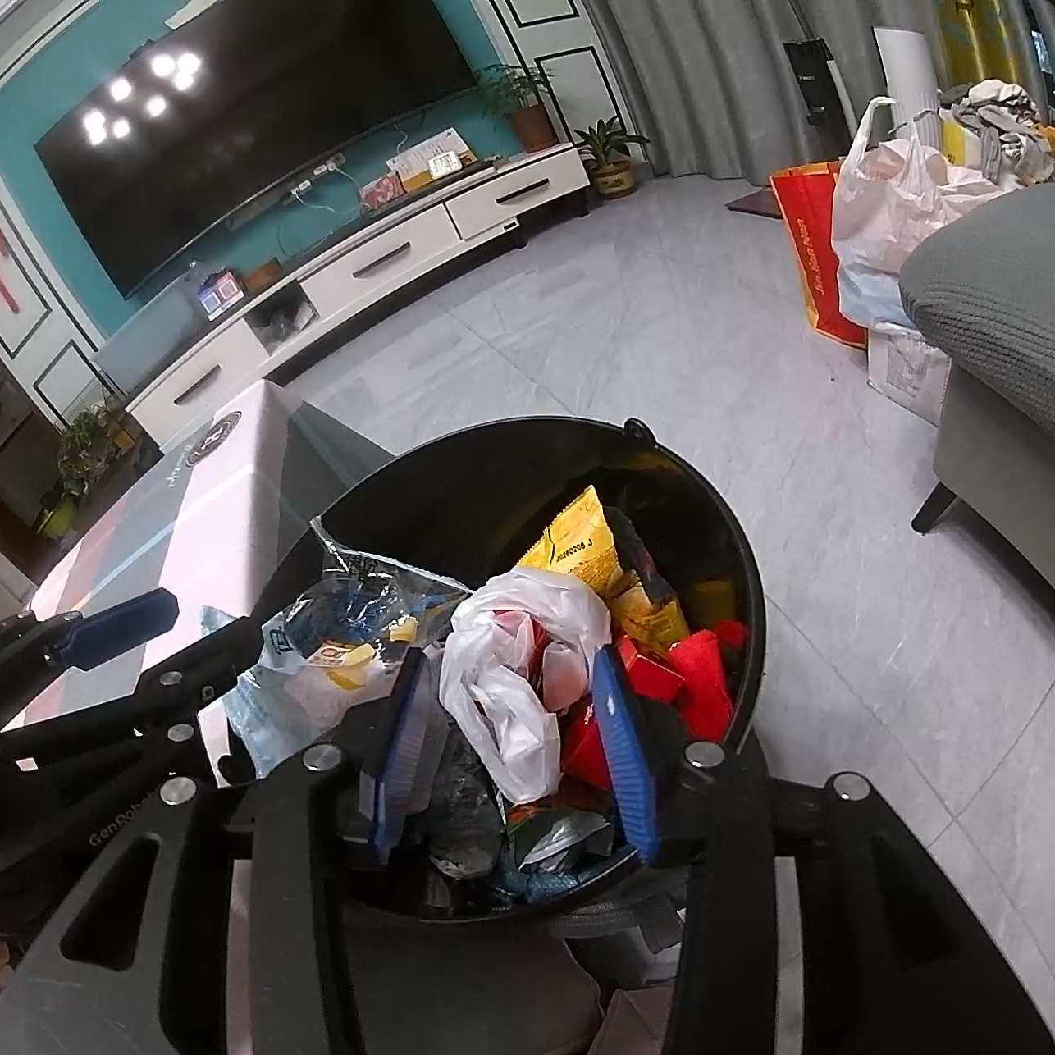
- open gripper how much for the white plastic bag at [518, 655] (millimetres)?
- The white plastic bag at [518, 655] measures 52 mm across.
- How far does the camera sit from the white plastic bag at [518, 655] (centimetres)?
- The camera sees the white plastic bag at [518, 655] at a depth of 18.4 cm.
